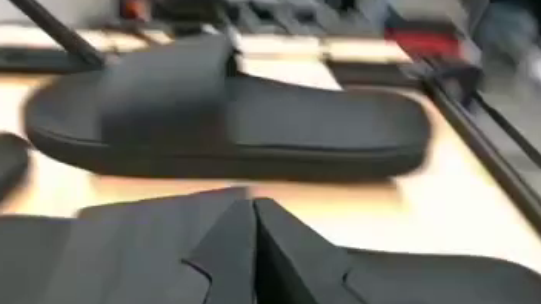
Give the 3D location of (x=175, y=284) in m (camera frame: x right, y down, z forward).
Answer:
(-0.013, 0.018, 0.066)

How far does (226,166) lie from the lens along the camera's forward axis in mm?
300

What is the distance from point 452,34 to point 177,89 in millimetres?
2426

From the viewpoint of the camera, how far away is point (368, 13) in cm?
250.5

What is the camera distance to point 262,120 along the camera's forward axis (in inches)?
12.45

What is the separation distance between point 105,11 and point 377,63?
206.9 cm

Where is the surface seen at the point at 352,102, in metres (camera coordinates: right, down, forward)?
(0.054, -0.034, 0.346)

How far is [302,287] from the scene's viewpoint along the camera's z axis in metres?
0.070

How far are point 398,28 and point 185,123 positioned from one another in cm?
230.4

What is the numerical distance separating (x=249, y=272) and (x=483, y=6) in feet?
9.261

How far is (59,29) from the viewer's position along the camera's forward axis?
25.33 inches

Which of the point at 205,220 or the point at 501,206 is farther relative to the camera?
the point at 501,206

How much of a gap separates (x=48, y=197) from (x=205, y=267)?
458 millimetres

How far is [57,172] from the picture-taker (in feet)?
1.666

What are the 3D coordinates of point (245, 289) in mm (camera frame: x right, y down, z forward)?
(-4, 18, 66)

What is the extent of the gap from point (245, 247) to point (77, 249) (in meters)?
0.118

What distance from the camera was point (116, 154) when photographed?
28.7 centimetres

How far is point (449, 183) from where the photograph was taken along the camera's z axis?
0.579m

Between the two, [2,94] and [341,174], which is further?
[2,94]

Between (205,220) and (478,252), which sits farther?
(478,252)

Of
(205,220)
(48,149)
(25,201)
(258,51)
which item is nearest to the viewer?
(205,220)

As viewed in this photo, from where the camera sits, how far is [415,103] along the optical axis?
1.152 feet

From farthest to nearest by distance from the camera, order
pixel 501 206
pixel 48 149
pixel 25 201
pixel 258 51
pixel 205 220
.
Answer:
pixel 258 51, pixel 501 206, pixel 25 201, pixel 48 149, pixel 205 220
